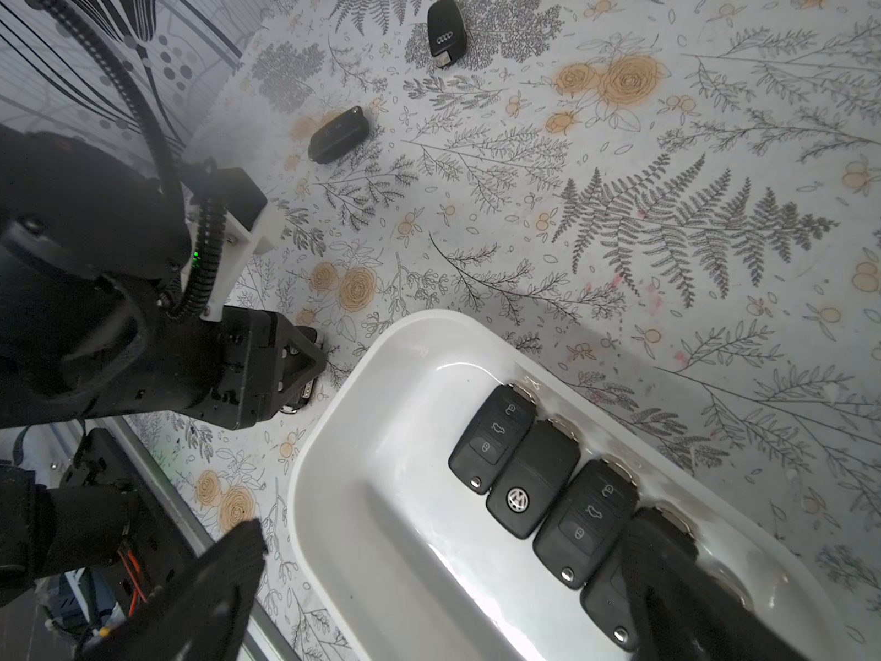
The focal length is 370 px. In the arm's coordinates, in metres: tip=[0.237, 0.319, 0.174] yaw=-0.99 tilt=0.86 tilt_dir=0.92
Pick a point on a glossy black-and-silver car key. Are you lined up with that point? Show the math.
Glossy black-and-silver car key: pixel (591, 513)
Spot straight below the gripper: (526, 501)
Offset right in the image ≈ 0.036 m
Offset up in the image ≈ -0.004 m
Image right, in the arm's axes = (cos(yaw), sin(yaw)) = (cos(-0.99), sin(-0.99)) = (0.549, -0.836)
Image up, in the arm's axes = (-sin(yaw), cos(yaw)) = (0.836, 0.549)
Move = offset right × image right + offset up × image up = 0.036 × (0.549, -0.836) + (-0.004) × (0.836, 0.549) = (0.016, -0.032) m
Goal = tip + move = (0.237, 0.319) + (0.016, -0.032) = (0.253, 0.287) m
Length of the move = √(0.016² + (-0.032)²) = 0.036 m
Lined up (within 0.02 m)? 0.036 ≥ 0.02, so no
